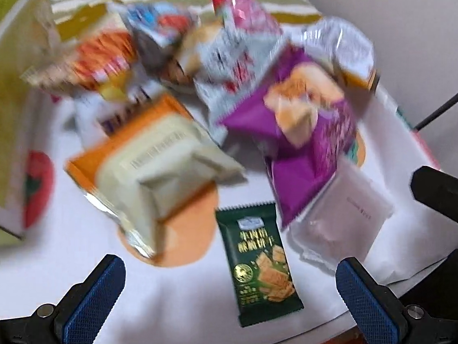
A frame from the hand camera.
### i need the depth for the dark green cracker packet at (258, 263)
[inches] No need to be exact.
7 in.

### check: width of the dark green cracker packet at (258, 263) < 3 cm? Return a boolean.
False

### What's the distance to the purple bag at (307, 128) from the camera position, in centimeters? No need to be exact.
17 cm.

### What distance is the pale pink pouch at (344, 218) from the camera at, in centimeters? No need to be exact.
18 cm.

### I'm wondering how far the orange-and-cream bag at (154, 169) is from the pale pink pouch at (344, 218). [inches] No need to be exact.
6 in.

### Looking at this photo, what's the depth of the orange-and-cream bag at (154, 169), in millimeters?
154 mm.

